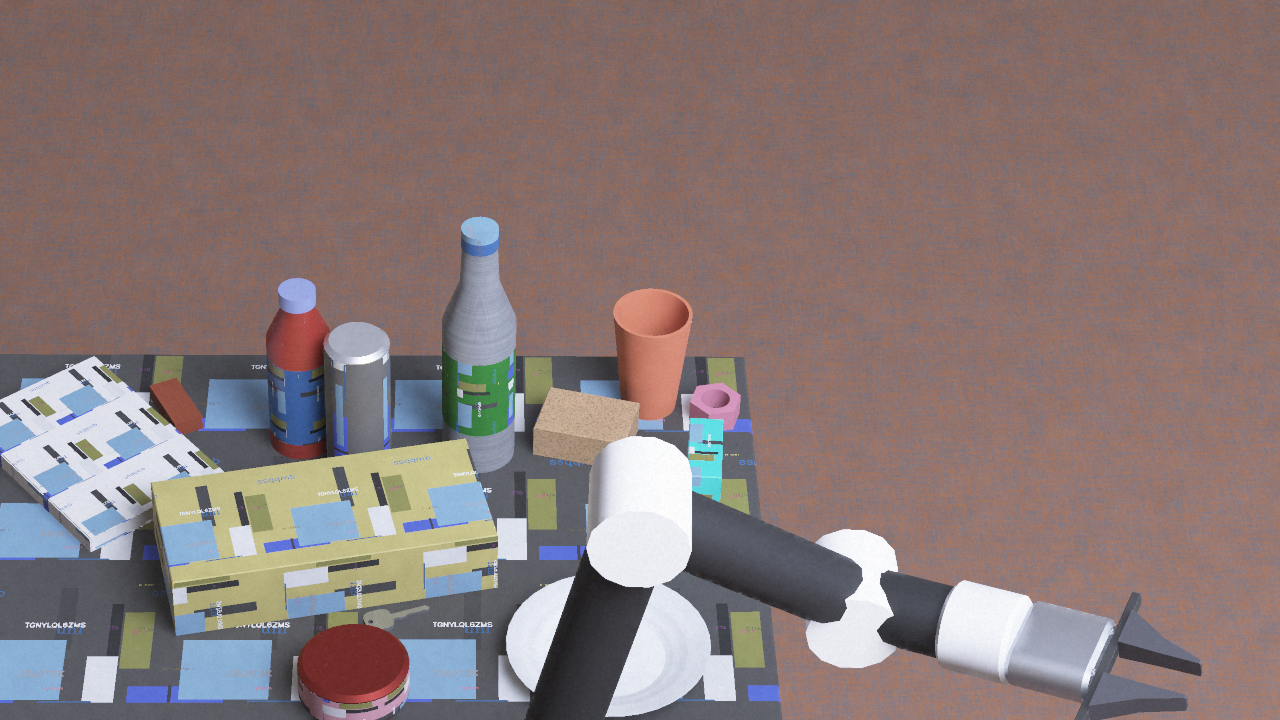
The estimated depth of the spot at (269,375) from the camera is 2.60 meters.
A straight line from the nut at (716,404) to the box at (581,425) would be 0.13 meters long.
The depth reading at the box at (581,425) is 2.64 meters.
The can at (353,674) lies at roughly 2.40 meters from the camera.
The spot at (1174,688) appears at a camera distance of 3.34 meters.
